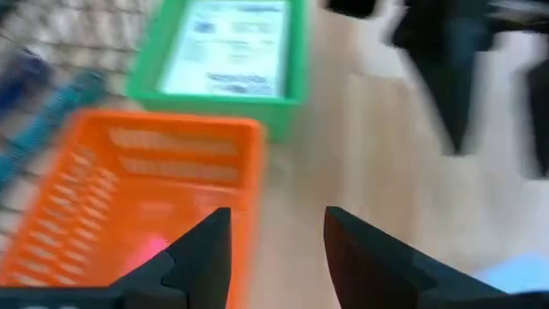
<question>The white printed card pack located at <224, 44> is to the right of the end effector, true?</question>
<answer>No</answer>
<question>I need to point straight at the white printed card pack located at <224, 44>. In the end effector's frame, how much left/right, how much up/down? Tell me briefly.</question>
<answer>Move 3.0 centimeters to the left and 4.9 centimeters up.</answer>
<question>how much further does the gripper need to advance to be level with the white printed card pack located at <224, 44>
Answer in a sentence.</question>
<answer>The forward offset of the white printed card pack located at <224, 44> from the gripper's fingertips along the gripper's pointing direction is 18.5 centimeters.</answer>
